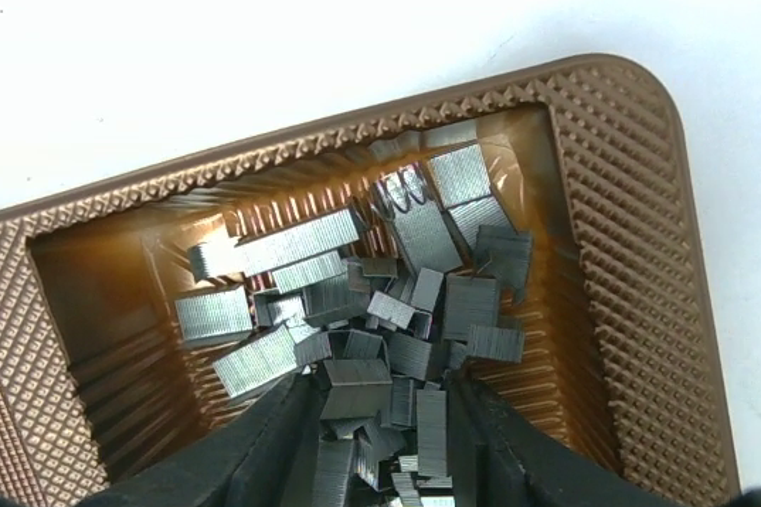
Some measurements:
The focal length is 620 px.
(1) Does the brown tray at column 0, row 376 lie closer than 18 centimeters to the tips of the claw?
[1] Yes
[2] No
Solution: 1
